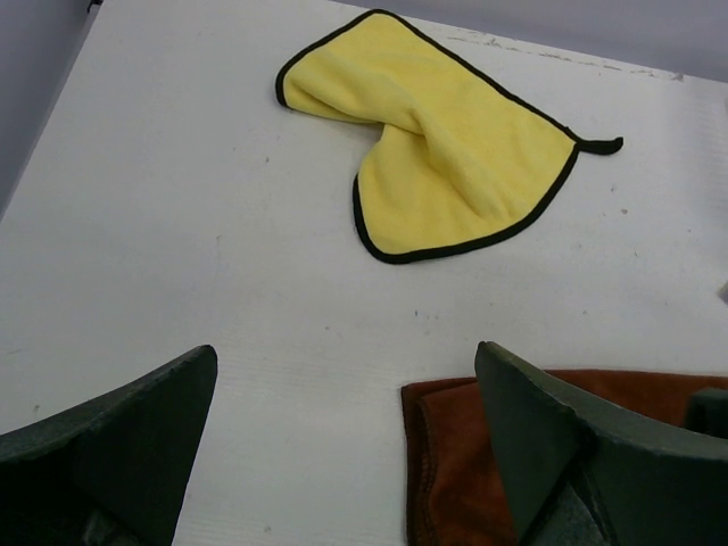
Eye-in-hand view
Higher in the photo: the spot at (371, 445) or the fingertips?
the fingertips
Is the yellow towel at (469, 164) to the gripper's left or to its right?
right
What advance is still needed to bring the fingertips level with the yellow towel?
~27 cm
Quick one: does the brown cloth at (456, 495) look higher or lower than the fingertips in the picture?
lower
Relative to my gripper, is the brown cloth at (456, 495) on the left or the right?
right
